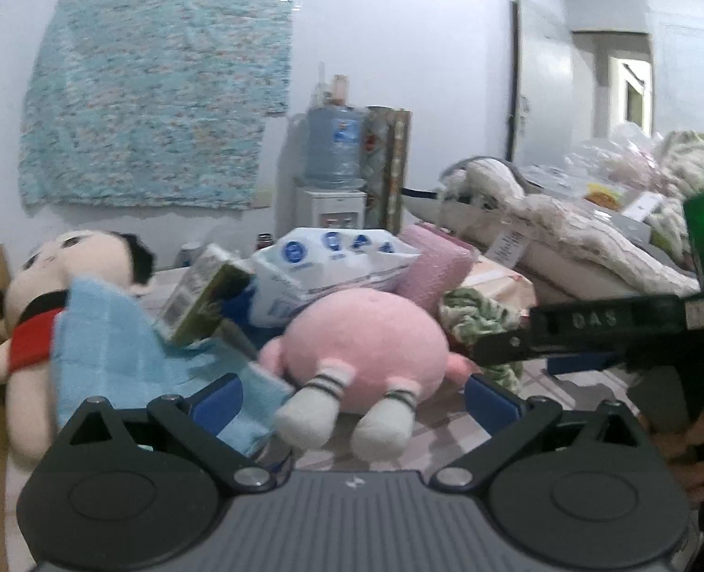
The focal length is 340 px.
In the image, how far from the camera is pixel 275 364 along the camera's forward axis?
19.1cm

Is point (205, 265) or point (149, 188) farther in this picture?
point (149, 188)

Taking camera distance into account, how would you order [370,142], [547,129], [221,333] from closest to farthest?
[221,333]
[370,142]
[547,129]

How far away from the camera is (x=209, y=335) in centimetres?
24.2

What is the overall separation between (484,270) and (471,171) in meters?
0.196

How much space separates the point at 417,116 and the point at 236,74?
103.5cm

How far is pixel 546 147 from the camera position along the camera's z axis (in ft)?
7.261

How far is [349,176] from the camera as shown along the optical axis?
1.563 m

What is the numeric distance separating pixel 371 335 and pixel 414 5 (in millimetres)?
2165

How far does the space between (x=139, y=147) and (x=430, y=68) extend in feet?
5.387

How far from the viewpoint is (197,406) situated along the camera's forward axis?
0.096m

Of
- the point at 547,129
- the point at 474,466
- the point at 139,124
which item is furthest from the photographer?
the point at 547,129

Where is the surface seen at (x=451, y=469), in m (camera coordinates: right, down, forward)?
(0.020, 0.037, 0.060)

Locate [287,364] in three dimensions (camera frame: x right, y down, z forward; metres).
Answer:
(-0.037, 0.045, 0.190)

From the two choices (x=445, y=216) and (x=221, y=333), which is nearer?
(x=221, y=333)

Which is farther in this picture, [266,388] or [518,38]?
[518,38]

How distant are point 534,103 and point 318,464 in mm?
2734

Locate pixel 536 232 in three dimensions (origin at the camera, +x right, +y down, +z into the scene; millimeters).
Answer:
(211, -62, 347)

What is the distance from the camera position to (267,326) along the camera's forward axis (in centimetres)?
22.1

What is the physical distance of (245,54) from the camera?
130.9cm

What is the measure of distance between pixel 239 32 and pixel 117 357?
67.38 inches

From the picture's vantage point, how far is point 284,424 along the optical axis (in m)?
0.138

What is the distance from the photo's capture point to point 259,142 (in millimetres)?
1543
